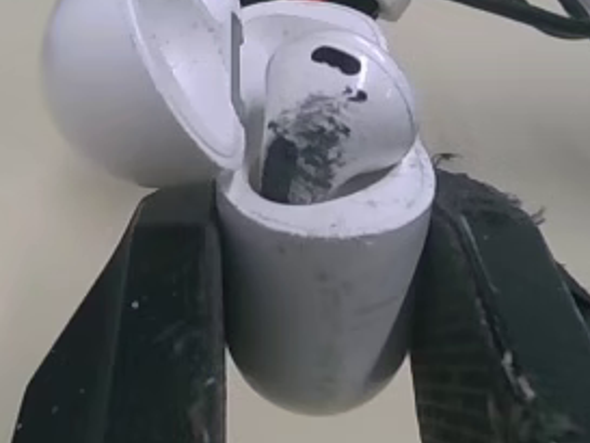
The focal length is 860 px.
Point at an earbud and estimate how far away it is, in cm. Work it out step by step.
Location: (340, 106)
Endpoints: (334, 196), (347, 30)
Size in pixels = √((347 - 334)² + (196 - 30)²) = 167 px
Actual size ≈ 1.6 cm
Depth = focal length × actual size / size in pixels = 860 × 1.6 / 167 = 8.2 cm
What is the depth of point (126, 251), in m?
0.073
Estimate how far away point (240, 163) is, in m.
0.079
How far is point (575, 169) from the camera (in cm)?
40.1
